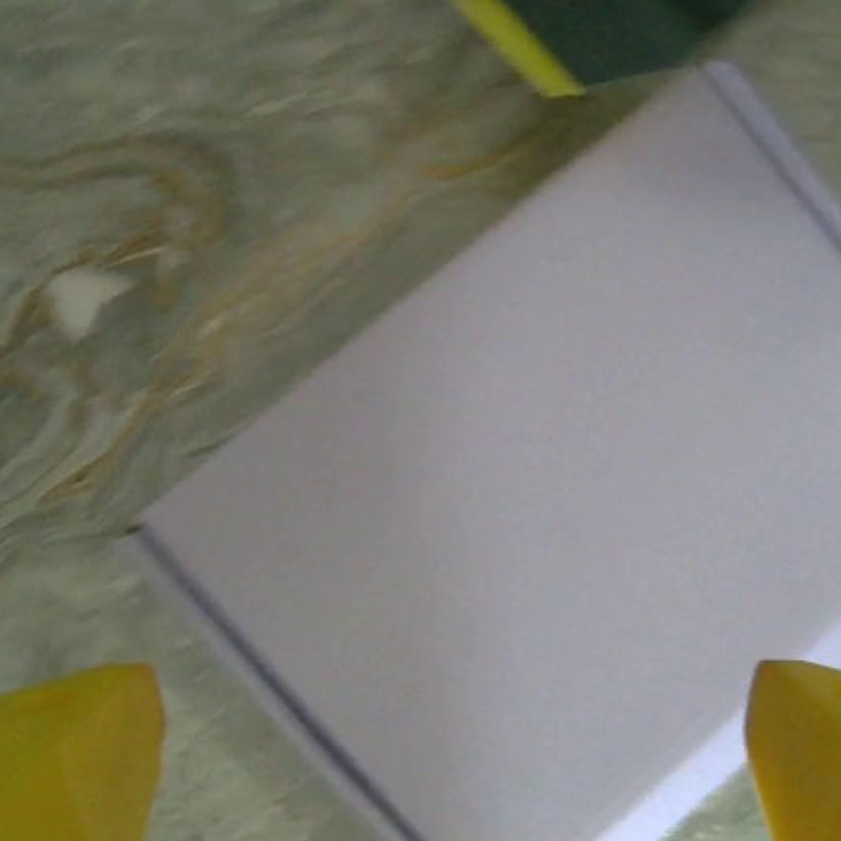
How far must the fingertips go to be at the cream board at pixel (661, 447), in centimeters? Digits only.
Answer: 12.4
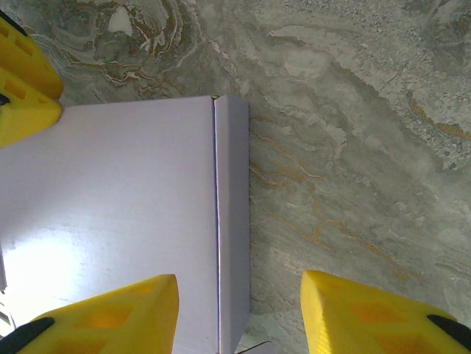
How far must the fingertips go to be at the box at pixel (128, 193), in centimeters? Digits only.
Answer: 9.9
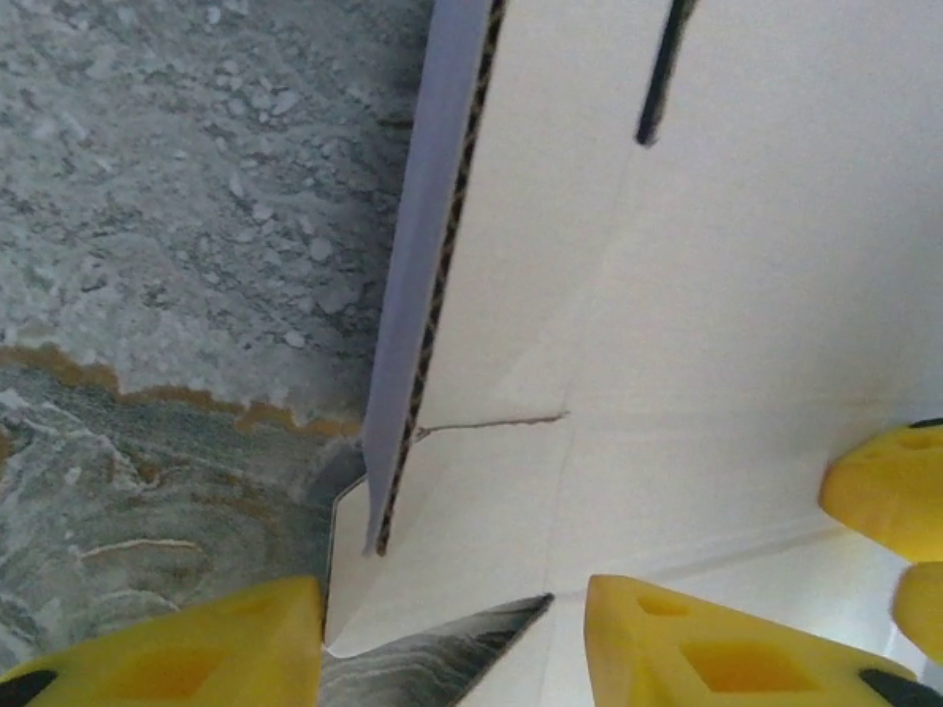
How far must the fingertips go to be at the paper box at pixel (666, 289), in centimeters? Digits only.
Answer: 7.9
